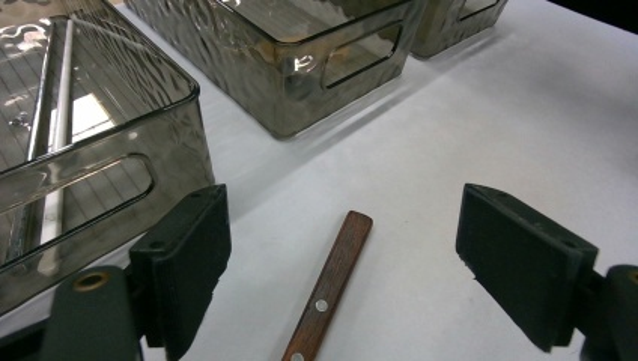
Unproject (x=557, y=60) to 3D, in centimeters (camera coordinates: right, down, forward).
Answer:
(26.2, -13.2, 35.5)

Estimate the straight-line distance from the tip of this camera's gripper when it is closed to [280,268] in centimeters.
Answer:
8.4

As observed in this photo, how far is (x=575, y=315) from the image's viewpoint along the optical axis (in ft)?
0.223

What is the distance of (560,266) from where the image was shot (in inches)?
2.58

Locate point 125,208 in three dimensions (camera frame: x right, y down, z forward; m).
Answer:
(-0.095, 0.013, 0.159)

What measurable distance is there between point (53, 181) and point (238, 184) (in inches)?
3.97

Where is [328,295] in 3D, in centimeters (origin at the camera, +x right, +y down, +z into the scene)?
(0.5, 5.8, 16.5)

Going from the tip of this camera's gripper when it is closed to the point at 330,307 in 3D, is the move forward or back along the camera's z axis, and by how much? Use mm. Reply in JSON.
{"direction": "forward", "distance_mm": 48}

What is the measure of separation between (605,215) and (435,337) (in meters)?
0.164

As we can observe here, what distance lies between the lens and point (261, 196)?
207mm

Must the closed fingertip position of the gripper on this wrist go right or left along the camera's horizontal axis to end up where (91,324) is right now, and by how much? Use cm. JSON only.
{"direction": "left", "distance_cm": 4.6}

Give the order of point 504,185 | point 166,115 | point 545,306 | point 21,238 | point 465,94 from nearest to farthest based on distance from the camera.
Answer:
point 545,306 < point 166,115 < point 21,238 < point 504,185 < point 465,94

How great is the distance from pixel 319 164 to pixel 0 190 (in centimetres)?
16.1

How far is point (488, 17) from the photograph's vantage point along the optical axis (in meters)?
0.358

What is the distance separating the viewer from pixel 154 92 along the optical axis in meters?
0.205

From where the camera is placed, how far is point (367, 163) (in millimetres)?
234

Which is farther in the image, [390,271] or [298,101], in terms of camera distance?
[298,101]

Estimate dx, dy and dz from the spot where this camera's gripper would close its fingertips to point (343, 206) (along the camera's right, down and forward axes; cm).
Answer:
(0.6, 0.9, 9.6)

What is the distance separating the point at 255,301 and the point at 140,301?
110mm

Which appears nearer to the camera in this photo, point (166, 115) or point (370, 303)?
point (166, 115)

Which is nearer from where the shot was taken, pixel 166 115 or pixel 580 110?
pixel 166 115

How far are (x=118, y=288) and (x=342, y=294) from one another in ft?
0.413

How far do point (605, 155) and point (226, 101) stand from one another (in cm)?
31.2

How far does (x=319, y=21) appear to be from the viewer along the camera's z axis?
0.347m

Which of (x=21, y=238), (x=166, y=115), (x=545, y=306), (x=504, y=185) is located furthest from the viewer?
(x=504, y=185)

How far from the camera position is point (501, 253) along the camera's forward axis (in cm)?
8.2

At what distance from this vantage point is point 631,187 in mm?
246
